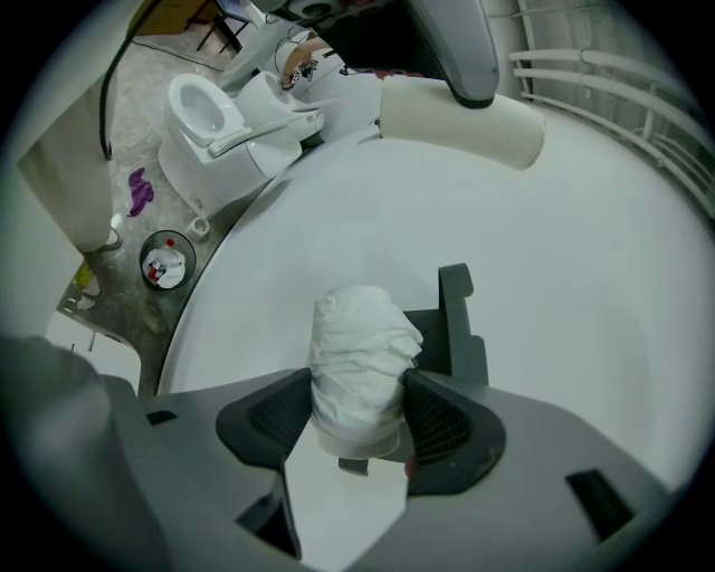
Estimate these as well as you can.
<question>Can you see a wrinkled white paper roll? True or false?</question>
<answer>true</answer>
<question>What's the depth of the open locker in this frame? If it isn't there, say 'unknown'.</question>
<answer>unknown</answer>
